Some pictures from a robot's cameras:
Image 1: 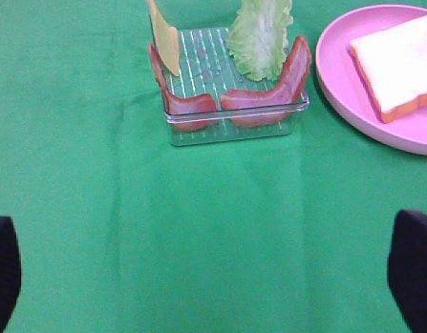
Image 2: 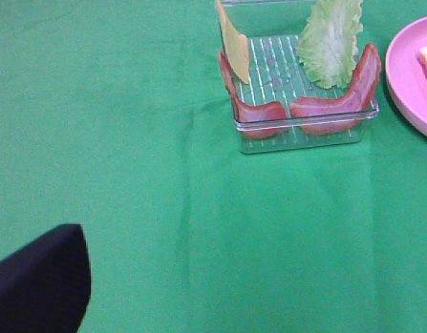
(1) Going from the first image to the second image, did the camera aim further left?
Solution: yes
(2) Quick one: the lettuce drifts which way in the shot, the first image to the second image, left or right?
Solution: right
